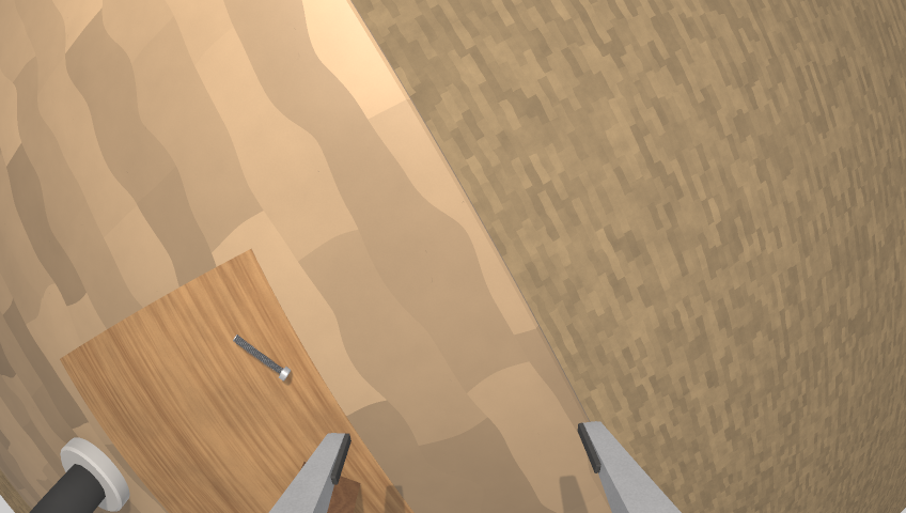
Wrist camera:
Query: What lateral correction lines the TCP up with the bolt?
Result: 12.8 cm to the left
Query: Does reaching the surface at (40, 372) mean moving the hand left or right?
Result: left
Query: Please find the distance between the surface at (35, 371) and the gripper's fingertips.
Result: roughly 44.9 cm
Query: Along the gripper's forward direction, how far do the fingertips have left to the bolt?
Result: roughly 9.7 cm
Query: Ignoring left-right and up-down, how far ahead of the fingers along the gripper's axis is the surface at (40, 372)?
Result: roughly 10.4 cm
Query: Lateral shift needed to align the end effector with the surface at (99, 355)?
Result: 29.9 cm to the left
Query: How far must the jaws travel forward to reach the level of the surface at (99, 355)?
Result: roughly 10.4 cm
